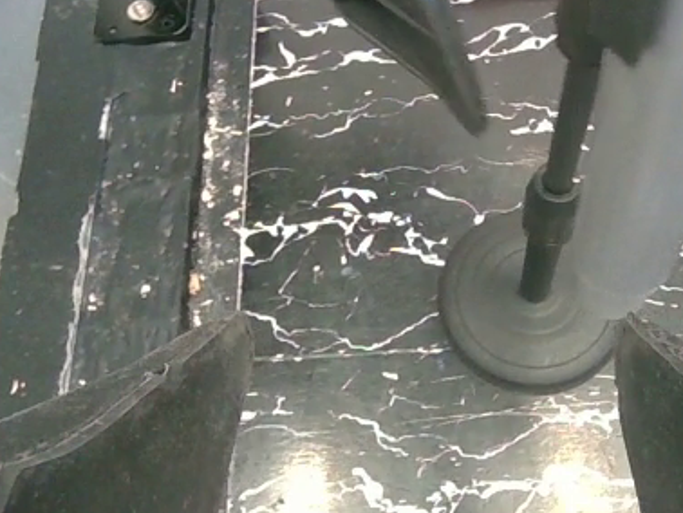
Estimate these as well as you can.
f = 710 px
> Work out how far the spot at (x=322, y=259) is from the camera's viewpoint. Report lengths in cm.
44.0 centimeters.
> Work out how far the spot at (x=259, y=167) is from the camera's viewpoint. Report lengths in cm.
47.2 centimeters.
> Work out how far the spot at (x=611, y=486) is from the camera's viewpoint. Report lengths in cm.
36.1 centimeters.
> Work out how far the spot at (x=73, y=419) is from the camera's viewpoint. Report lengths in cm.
9.4 centimeters.
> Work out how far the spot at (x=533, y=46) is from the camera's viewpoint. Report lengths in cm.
47.1 centimeters.
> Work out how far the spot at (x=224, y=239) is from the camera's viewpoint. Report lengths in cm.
46.0 centimeters.
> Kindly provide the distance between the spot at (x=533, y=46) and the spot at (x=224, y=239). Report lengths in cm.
24.4 centimeters.
